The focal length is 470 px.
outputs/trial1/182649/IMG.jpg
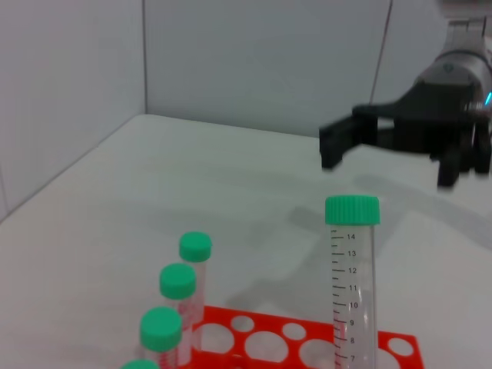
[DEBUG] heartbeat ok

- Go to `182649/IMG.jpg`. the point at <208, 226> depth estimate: 52 cm
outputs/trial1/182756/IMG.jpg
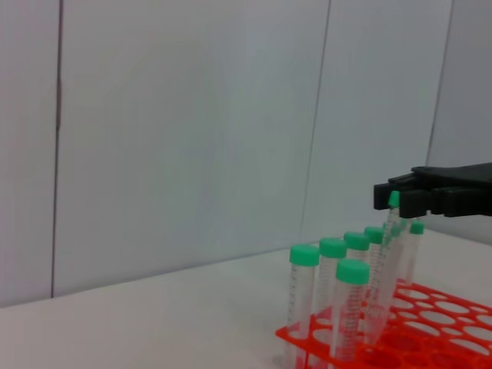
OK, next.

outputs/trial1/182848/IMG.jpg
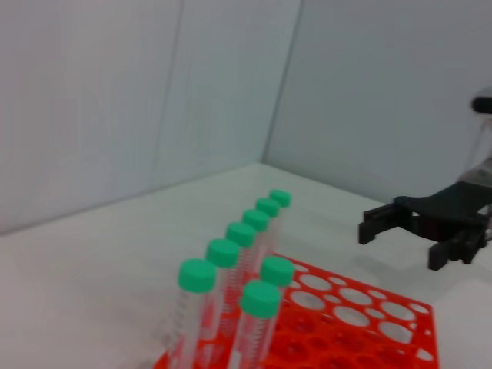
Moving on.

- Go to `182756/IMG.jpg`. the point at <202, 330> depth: 44 cm
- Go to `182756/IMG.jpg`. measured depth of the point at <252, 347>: 42 cm
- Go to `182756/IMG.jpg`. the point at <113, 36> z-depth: 47 cm
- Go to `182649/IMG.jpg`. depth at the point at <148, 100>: 82 cm
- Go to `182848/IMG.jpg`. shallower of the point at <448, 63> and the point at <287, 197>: the point at <287, 197>
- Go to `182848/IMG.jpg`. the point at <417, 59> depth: 84 cm
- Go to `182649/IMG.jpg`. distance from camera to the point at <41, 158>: 55 cm
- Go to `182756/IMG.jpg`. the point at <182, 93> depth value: 54 cm
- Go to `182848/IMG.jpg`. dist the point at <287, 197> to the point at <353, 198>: 50 cm
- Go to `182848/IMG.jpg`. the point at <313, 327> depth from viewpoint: 35 cm
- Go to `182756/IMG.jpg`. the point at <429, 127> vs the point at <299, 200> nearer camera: the point at <299, 200>
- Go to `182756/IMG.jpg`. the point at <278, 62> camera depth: 63 cm
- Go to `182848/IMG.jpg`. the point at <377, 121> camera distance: 89 cm
